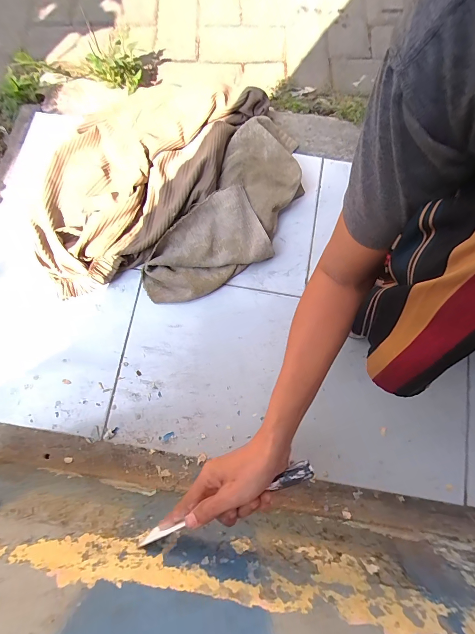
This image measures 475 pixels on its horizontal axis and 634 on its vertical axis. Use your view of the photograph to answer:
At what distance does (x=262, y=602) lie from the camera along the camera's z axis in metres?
0.270

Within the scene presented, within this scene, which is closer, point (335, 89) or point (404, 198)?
point (404, 198)

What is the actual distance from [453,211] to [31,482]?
574 mm

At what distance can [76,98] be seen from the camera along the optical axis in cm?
62.9

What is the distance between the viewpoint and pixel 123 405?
1.663ft

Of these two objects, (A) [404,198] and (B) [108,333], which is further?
(B) [108,333]

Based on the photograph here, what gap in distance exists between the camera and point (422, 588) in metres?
0.331

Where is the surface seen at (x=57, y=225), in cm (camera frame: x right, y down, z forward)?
(-32.6, -16.5, 54.7)

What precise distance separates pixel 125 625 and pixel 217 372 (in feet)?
1.085

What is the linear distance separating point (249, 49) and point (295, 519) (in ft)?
3.432

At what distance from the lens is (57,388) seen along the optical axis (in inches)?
20.14

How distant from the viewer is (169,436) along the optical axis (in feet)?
1.633

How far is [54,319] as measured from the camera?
0.528 meters

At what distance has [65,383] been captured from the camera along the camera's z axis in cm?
51.4

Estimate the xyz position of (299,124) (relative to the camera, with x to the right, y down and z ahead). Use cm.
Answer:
(13.0, -40.0, 62.9)

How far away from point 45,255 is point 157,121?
34.8 centimetres

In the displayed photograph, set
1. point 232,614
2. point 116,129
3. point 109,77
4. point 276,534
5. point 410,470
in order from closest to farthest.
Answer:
point 232,614
point 276,534
point 410,470
point 116,129
point 109,77

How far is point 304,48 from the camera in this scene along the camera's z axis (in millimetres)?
734

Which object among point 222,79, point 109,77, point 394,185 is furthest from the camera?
point 222,79

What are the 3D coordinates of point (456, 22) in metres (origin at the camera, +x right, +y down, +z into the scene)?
(0.104, -0.139, 0.143)

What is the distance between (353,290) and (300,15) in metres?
0.815

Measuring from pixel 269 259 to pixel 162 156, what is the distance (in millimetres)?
266
